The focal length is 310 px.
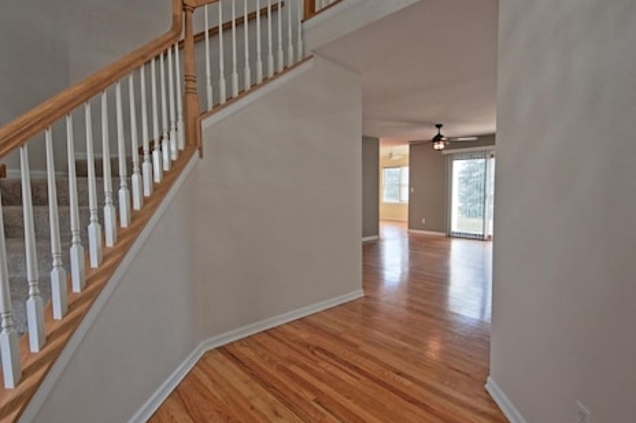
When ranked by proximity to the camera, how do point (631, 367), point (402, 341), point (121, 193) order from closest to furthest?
point (631, 367)
point (121, 193)
point (402, 341)

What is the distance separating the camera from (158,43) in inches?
69.2

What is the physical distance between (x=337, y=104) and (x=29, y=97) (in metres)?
2.47

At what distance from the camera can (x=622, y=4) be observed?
2.80ft

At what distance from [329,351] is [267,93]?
1.99 meters

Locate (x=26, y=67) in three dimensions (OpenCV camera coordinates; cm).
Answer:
(-224, -112, 258)

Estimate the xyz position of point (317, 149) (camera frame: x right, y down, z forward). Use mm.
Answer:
(10, -562, 2829)

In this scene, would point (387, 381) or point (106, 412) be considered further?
point (387, 381)

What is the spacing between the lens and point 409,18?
6.80 feet

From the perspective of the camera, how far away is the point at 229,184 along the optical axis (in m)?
2.34

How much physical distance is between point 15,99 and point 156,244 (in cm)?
192

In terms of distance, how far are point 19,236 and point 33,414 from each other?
1335 millimetres

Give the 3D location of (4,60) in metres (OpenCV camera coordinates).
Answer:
(-2.30, -1.12, 2.47)

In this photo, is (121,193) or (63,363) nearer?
(63,363)

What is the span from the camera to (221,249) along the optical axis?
2344 millimetres

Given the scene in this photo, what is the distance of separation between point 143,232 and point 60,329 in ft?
1.72

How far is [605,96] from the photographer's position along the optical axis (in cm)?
93

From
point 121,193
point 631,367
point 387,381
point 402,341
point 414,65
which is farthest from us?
point 414,65

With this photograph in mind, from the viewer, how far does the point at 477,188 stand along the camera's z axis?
6940mm

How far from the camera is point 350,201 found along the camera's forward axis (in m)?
3.12

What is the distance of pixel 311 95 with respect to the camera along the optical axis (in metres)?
2.75

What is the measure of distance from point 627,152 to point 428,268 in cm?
377

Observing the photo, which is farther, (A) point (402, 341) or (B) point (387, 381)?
(A) point (402, 341)
